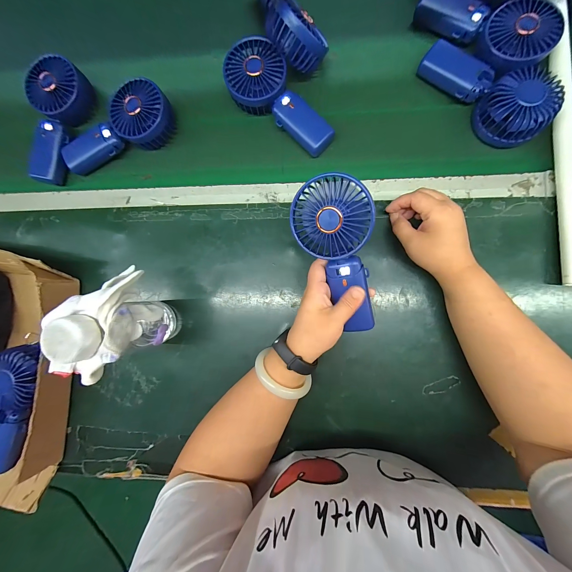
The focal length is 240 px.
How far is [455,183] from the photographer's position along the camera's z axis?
338 mm

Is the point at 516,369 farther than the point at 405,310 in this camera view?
No

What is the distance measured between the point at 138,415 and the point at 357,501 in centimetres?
31.8

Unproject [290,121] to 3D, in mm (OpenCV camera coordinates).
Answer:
(7, -234, 342)

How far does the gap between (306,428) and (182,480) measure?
0.532ft

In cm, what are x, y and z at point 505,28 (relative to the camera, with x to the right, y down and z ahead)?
(28.4, -33.3, 31.1)

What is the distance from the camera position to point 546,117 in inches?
11.67

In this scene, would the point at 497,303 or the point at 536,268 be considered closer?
the point at 497,303

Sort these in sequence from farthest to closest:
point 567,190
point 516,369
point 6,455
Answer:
point 6,455 > point 567,190 > point 516,369

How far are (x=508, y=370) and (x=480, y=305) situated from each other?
0.073 meters

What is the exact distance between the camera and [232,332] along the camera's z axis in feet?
1.176

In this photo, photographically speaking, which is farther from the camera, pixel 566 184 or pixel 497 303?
pixel 566 184

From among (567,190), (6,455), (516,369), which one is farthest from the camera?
(6,455)

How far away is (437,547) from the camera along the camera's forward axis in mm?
168

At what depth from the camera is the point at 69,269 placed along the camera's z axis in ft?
1.253

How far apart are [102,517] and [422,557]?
1.523 m

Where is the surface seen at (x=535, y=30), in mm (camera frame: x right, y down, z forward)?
(313, -320, 301)

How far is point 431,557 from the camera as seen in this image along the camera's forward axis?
0.538ft

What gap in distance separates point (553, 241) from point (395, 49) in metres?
0.350

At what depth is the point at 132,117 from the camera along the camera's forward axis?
350 mm

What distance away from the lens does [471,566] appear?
0.158m

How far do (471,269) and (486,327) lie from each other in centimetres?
6.7

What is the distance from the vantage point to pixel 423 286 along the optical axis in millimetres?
330
